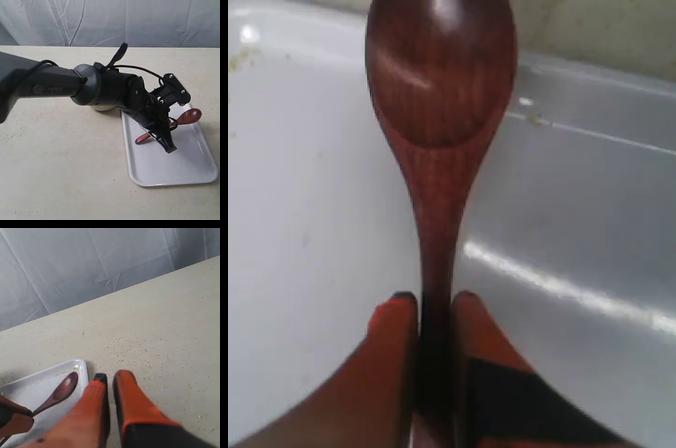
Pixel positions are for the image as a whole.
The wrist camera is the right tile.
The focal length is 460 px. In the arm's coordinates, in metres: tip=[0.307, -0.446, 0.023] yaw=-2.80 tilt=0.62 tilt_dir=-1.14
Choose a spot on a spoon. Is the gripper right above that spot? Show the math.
Spoon: at (441, 84)
Where the gripper would land: (438, 325)
Error right in the picture: about 0.002 m
Error up in the picture: about 0.053 m
Picture right, in the arm's axes = (cos(yaw), sin(yaw)) = (cos(-2.80), sin(-2.80)) = (-0.942, -0.335)
Picture up, in the arm's axes = (-sin(yaw), cos(yaw)) = (0.335, -0.942)
Move = error right * picture right + error up * picture up = 0.002 * (-0.942, -0.335) + 0.053 * (0.335, -0.942) = (0.016, -0.051) m
Goal = tip + move = (0.307, -0.446) + (0.016, -0.051) = (0.323, -0.497) m
Distance to move = sqrt(0.016^2 + (-0.051)^2) = 0.053 m
Lined up (within 0.02 m)? 0.053 >= 0.02, so no
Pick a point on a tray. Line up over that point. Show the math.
Tray: at (275, 234)
Where the gripper would land: (438, 325)
Error right in the picture: about -0.056 m
Error up in the picture: about 0.031 m
Picture right, in the arm's axes = (cos(yaw), sin(yaw)) = (cos(-2.80), sin(-2.80)) = (-0.942, -0.335)
Picture up, in the arm's axes = (-sin(yaw), cos(yaw)) = (0.335, -0.942)
Move = error right * picture right + error up * picture up = -0.056 * (-0.942, -0.335) + 0.031 * (0.335, -0.942) = (0.063, -0.010) m
Goal = tip + move = (0.307, -0.446) + (0.063, -0.010) = (0.370, -0.456) m
Distance to move = sqrt(0.063^2 + (-0.010)^2) = 0.064 m
Lined up before moving (within 0.02 m)? 0.064 >= 0.02, so no
